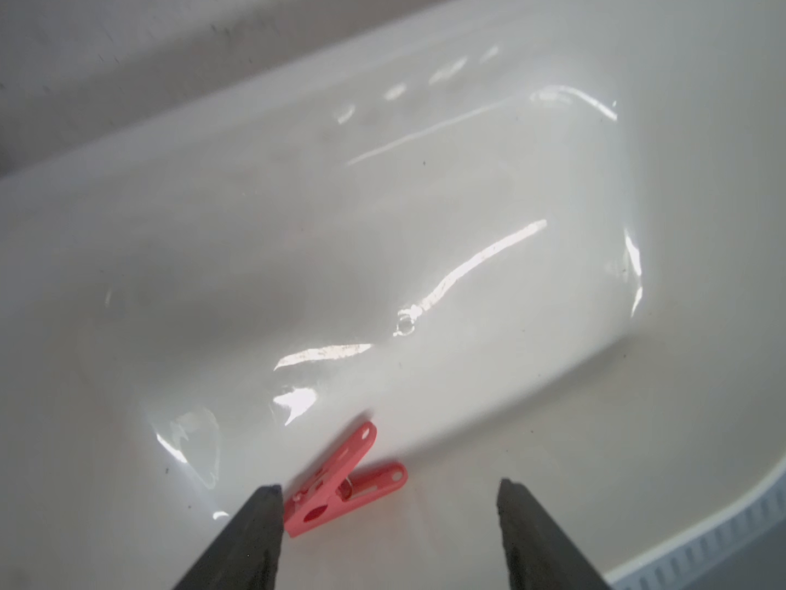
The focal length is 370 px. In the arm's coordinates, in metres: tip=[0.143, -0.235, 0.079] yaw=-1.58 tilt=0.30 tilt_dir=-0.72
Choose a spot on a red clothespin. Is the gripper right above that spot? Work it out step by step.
Red clothespin: at (335, 492)
Going straight down, the gripper lands at: (333, 364)
Offset right in the image ≈ -0.001 m
Offset up in the image ≈ -0.057 m
Image right, in the arm's axes = (cos(yaw), sin(yaw)) = (cos(-1.58), sin(-1.58)) = (-0.009, -1.000)
Image up, in the arm's axes = (-sin(yaw), cos(yaw)) = (1.000, -0.009)
Move = offset right × image right + offset up × image up = -0.001 × (-0.009, -1.000) + (-0.057) × (1.000, -0.009) = (-0.057, 0.002) m
New position = tip + move = (0.143, -0.235) + (-0.057, 0.002) = (0.086, -0.233) m
Length of the move = √((-0.057)² + 0.002²) = 0.057 m
Lined up (within 0.02 m)? 0.057 ≥ 0.02, so no
